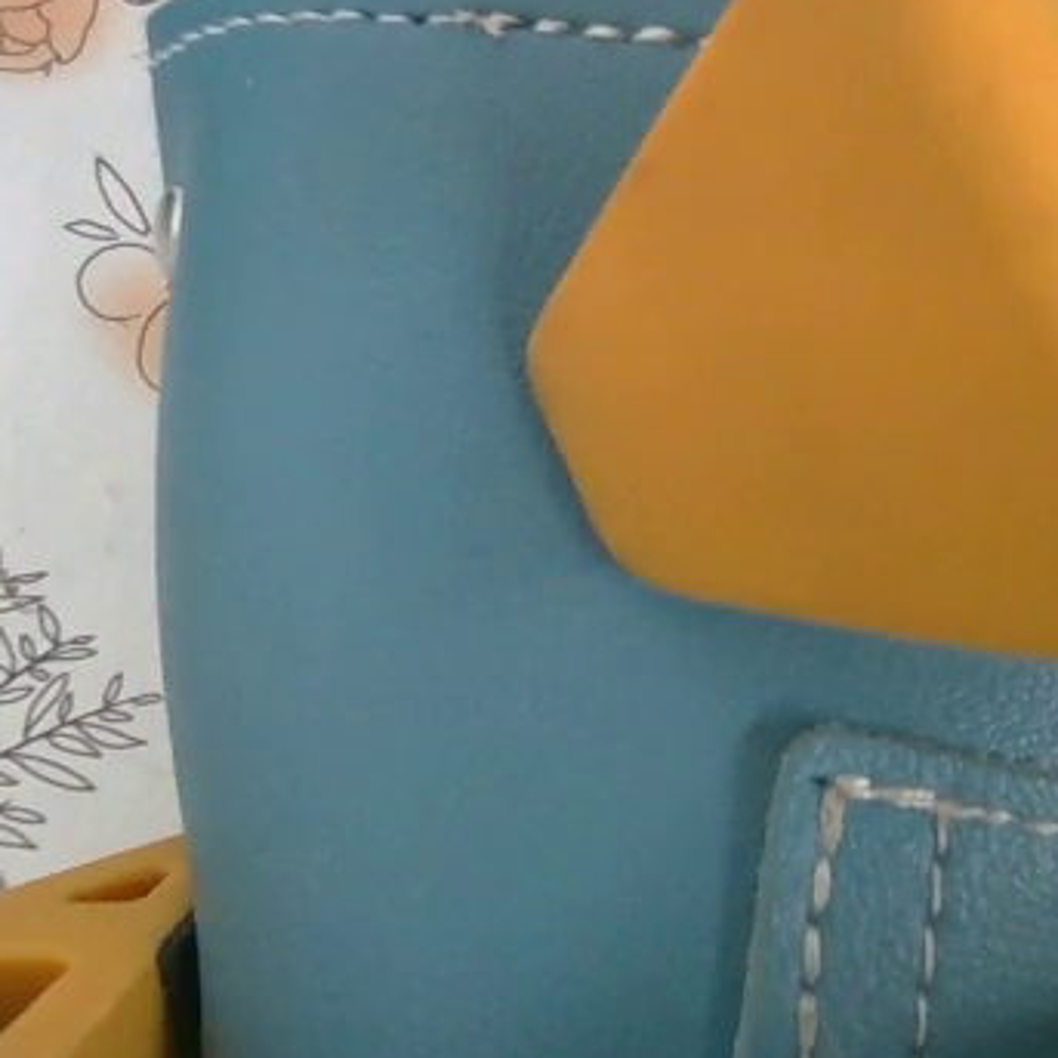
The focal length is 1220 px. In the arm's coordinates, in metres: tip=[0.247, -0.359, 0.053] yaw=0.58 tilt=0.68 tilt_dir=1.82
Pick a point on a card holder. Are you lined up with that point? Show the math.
Card holder: pixel (421, 615)
Spot straight below the gripper: (678, 881)
Error right in the image ~ -0.022 m
Error up in the image ~ 0.019 m
Image right, in the arm's axes = (cos(yaw), sin(yaw)) = (cos(0.58), sin(0.58)) = (0.836, 0.548)
Image up, in the arm's axes = (-sin(yaw), cos(yaw)) = (-0.548, 0.836)
Move = error right * image right + error up * image up = -0.022 * (0.836, 0.548) + 0.019 * (-0.548, 0.836) = (-0.029, 0.004) m
Target = tip + move = (0.247, -0.359) + (-0.029, 0.004) = (0.218, -0.355) m
Distance to move = sqrt((-0.029)**2 + 0.004**2) = 0.029 m
Lined up (within 0.02 m)? 0.029 >= 0.02, so no
